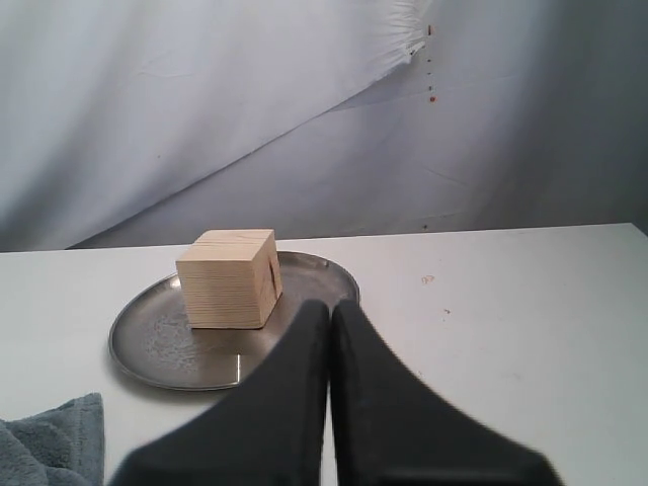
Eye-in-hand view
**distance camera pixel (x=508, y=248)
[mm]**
627

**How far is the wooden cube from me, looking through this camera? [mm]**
491

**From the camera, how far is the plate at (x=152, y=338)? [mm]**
512

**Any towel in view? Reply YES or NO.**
YES

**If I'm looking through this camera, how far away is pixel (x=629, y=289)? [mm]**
520

